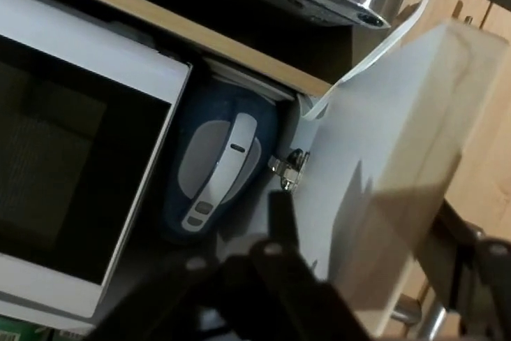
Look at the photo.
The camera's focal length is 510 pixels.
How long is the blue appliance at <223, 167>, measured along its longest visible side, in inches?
8.2

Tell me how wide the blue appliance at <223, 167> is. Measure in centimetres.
9.7

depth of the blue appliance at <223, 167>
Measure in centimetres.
61.2

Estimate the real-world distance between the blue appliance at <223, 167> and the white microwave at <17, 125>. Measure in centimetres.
22.8

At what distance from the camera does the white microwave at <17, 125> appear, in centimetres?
49.0

